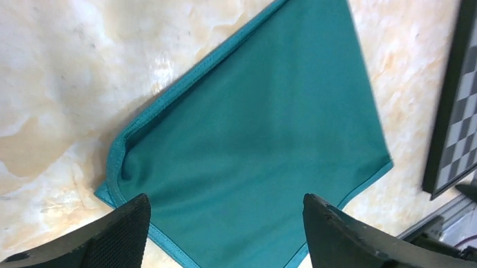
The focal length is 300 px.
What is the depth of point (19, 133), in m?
0.15
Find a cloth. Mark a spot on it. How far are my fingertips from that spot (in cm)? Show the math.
Where the fingertips would meet: pixel (226, 202), depth ≈ 14.9 cm
Cloth: pixel (257, 135), depth ≈ 24.3 cm
Forward = object depth − fingertip depth = 24.3 − 14.9 = 9.4 cm
Right of the fingertips ≈ 2.5 cm
Down from the fingertips ≈ -4.2 cm
Straight-line distance = √(forward² + right² + down²) = √(9.4² + 2.5² + (-4.2)²) = 10.6 cm
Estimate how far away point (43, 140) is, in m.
0.16
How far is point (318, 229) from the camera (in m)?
0.12
